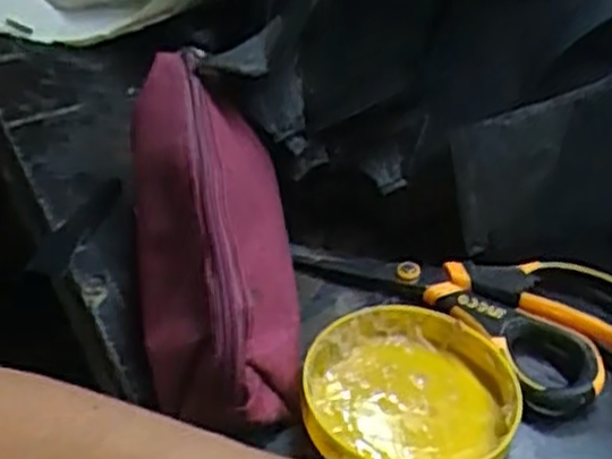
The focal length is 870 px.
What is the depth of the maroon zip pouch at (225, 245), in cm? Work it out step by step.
Opposite edges: (185, 53), (216, 429)
Actual span ≈ 17.8 cm
Span in pixels = √((216 - 185)² + (429 - 53)²) = 377 px
Depth = focal length · actual span / span in pixels = 870 · 17.8 / 377 = 41.1 cm
